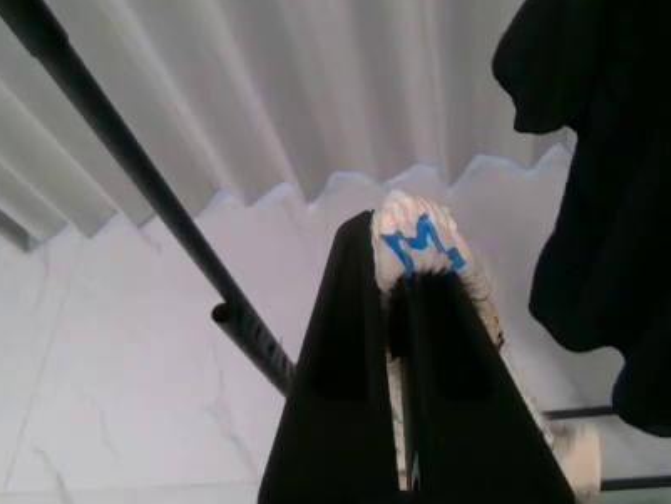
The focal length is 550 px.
farther of the surface at (481, 208) and the surface at (544, 342) = surface at (481, 208)
shallower of the surface at (350, 0) and the surface at (270, 293) = surface at (350, 0)
farther-by the surface at (12, 201) vs the surface at (248, 59) (feet) = 1.2
dist the surface at (270, 293) to the surface at (12, 201) (feet) = 2.6
estimated 3D distance, the surface at (350, 0) to the surface at (248, 59) (feet) = 0.8
est. distance the surface at (481, 208) to the surface at (544, 342) (feet) = 1.3
